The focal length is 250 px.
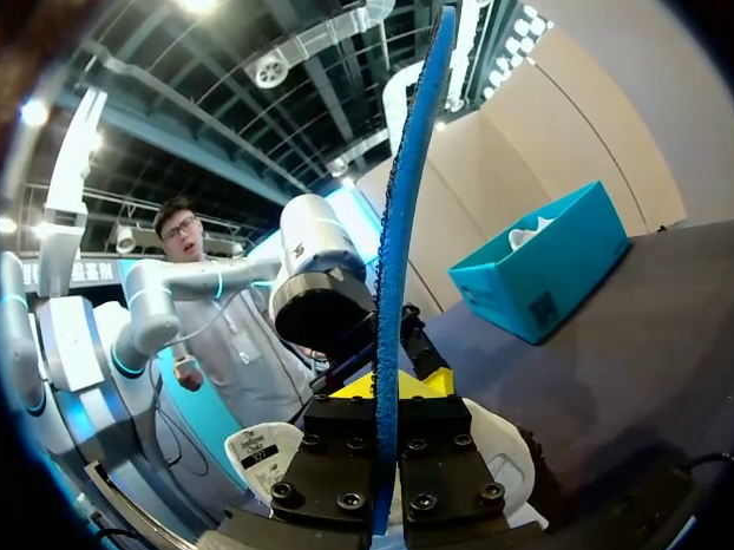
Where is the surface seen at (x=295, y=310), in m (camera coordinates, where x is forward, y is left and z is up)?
(0.194, 0.058, -0.029)

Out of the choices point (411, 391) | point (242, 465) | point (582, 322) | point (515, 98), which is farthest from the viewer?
point (515, 98)

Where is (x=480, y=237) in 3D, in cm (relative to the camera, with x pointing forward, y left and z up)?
(189.9, -93.9, 31.5)

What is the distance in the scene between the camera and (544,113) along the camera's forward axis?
51.50 inches

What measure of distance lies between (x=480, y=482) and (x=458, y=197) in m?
2.134

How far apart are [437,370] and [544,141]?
2.267m

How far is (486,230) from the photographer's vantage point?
6.178 feet

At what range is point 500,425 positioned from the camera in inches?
4.37

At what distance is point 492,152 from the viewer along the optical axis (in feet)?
5.953

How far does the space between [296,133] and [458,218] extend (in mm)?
4824

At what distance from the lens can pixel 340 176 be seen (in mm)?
6479

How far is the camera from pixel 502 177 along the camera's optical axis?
181.3 cm

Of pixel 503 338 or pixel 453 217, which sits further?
pixel 453 217

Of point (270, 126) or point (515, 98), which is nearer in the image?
point (515, 98)

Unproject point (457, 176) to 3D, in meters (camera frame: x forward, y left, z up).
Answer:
(1.909, -0.755, 0.850)

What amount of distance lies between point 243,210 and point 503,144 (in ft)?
21.433

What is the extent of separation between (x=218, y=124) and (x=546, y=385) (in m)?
5.325

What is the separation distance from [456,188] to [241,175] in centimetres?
487.5

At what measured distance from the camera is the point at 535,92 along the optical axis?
125.2cm

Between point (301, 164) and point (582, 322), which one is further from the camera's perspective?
point (301, 164)

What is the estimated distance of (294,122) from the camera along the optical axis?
4.644m

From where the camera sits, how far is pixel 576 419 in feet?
0.444

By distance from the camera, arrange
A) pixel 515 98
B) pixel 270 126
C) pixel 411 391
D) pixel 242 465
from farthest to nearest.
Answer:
pixel 270 126, pixel 515 98, pixel 242 465, pixel 411 391
